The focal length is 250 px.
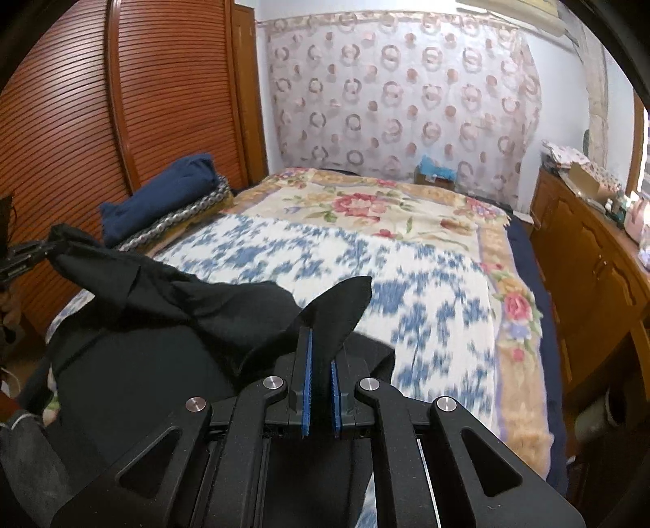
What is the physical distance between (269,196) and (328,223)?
1.270 feet

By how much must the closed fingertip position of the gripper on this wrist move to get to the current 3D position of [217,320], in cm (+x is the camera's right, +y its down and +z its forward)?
(-7.4, 0.1, 3.9)

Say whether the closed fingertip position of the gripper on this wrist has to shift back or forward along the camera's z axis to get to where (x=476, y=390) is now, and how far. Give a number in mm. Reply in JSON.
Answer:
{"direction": "forward", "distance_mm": 63}

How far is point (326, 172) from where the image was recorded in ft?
4.793

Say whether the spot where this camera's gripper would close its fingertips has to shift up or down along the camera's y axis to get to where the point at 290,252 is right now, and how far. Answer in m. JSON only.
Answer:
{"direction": "up", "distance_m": 0.062}

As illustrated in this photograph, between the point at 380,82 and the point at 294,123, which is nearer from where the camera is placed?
the point at 380,82

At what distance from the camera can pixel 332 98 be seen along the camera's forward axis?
175.5cm

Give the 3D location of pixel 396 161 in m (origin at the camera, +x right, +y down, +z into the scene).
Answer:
(0.655, -0.895, 1.888)

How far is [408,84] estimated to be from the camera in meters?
1.453

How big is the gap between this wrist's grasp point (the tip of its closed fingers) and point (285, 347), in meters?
0.024

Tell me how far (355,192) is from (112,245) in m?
1.148

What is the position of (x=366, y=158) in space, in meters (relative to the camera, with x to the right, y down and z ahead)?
(0.418, -0.949, 1.981)

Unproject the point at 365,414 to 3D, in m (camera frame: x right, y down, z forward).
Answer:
(0.014, 0.043, 0.064)

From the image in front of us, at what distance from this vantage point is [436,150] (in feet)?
5.513

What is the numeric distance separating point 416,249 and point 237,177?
1284 mm

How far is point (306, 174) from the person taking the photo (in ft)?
4.736

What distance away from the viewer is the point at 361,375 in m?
0.082

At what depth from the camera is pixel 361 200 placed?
118.9 cm

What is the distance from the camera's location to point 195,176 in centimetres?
43.4

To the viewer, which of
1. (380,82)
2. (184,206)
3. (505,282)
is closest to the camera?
(184,206)

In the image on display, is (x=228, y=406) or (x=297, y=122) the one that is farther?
(x=297, y=122)

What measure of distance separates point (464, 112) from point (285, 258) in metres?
1.930

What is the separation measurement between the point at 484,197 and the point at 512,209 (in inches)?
11.48

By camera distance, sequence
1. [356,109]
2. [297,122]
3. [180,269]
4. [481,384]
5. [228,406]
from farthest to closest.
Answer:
[297,122] > [356,109] > [180,269] > [481,384] > [228,406]

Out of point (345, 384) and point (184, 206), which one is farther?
point (184, 206)

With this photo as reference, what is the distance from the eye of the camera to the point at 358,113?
175.7 cm

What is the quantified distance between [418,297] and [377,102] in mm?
1949
